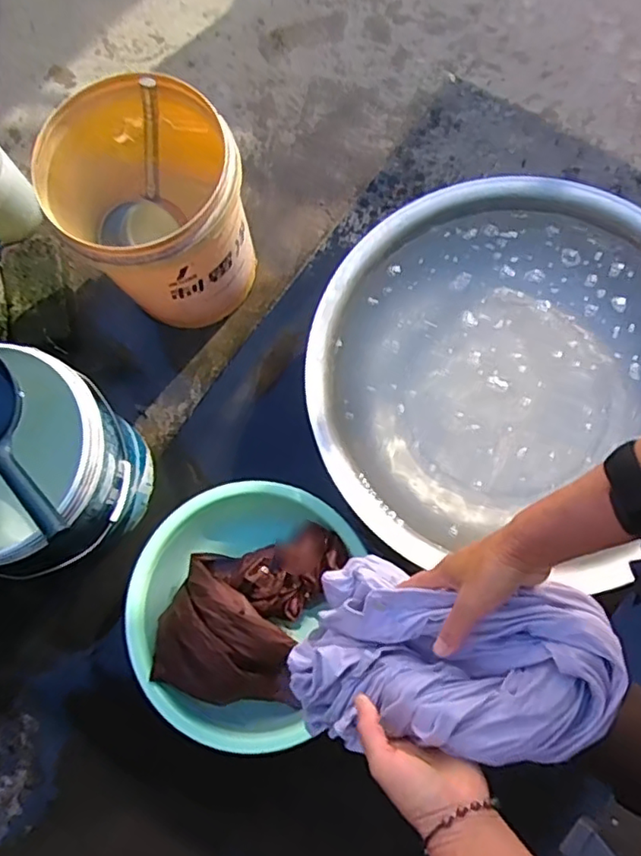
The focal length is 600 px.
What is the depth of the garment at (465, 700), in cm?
51.1
